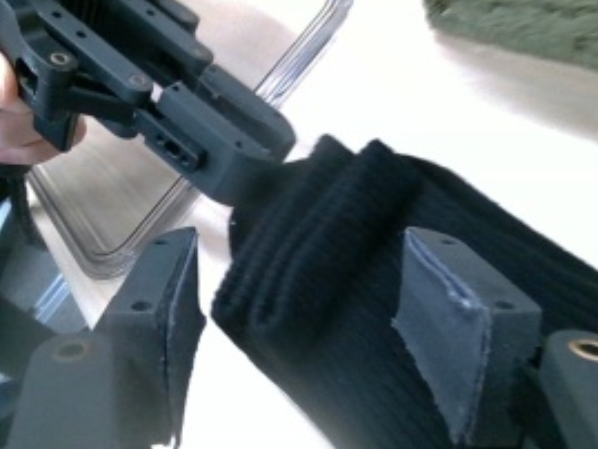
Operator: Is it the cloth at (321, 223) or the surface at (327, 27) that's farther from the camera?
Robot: The surface at (327, 27).
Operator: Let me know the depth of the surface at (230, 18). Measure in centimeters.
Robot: 29.0 centimetres.
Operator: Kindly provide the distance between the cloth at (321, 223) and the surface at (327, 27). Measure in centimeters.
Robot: 13.4 centimetres.
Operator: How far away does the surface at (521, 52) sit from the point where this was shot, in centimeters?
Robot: 17.9 centimetres.
